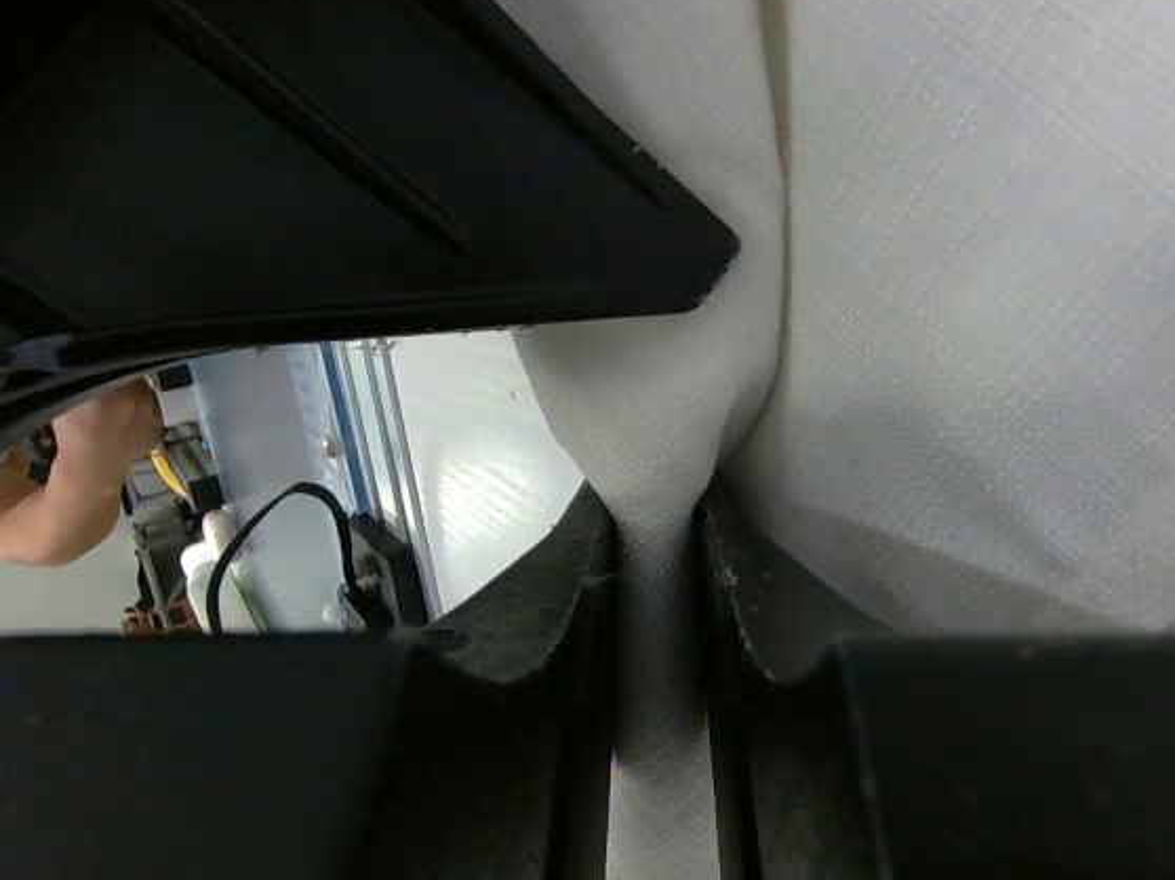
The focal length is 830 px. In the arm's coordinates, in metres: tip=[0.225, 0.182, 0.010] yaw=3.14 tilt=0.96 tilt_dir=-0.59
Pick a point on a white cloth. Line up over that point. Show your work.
White cloth: at (1022, 116)
Where the gripper would land: (693, 476)
Offset right in the image: about 0.055 m
Offset up in the image: about 0.068 m
Image right, in the arm's axes = (cos(yaw), sin(yaw)) = (cos(3.14), sin(3.14)) = (-1.000, 0.002)
Image up, in the arm's axes = (-sin(yaw), cos(yaw)) = (-0.002, -1.000)
Move = offset right * image right + offset up * image up = 0.055 * (-1.000, 0.002) + 0.068 * (-0.002, -1.000) = (-0.055, -0.068) m
Goal = tip + move = (0.225, 0.182) + (-0.055, -0.068) = (0.170, 0.114) m
Distance to move = sqrt((-0.055)^2 + (-0.068)^2) = 0.087 m
Lined up before the move (within 0.02 m)? 0.087 >= 0.02, so no
